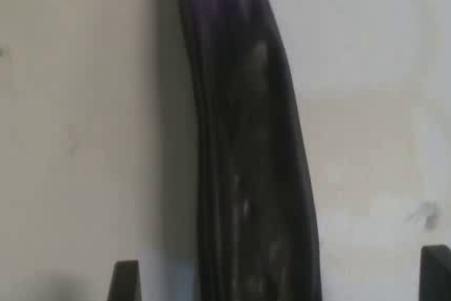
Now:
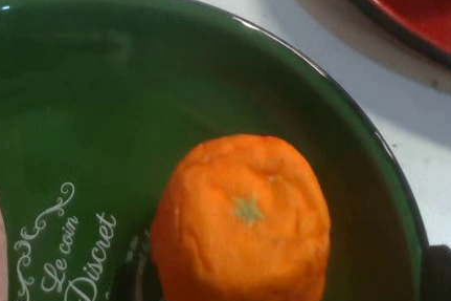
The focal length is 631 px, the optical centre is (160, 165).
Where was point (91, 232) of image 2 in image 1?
out of view
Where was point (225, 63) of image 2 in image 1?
out of view
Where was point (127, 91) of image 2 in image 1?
out of view
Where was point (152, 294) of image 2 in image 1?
out of view
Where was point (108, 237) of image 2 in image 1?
out of view
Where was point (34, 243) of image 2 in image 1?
out of view
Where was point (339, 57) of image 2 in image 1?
out of view
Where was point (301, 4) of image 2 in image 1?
out of view
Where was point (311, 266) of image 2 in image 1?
out of view
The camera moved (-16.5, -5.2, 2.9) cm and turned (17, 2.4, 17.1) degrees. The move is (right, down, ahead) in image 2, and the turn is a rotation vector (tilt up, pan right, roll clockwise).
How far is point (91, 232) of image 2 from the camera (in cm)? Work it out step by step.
In image 1: out of view, so can't triangulate
Depth by eye ≈ 23.4 cm
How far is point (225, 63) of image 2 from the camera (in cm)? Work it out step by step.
In image 1: out of view, so can't triangulate
Depth by eye ≈ 25.3 cm
